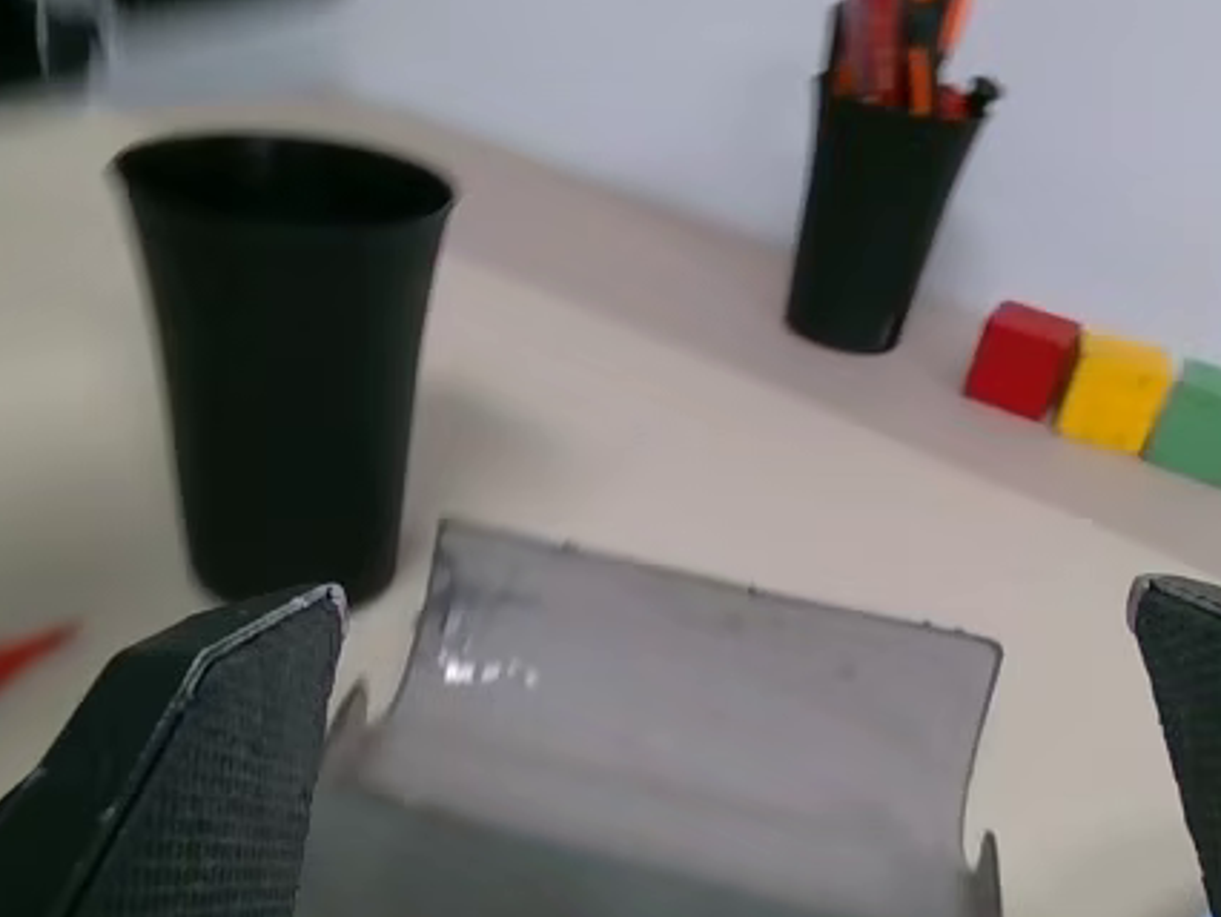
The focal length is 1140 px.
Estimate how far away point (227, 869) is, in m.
0.075
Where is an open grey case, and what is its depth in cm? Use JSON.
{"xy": [674, 792], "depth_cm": 27.1}
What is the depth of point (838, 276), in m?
0.534
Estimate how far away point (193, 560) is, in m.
0.305
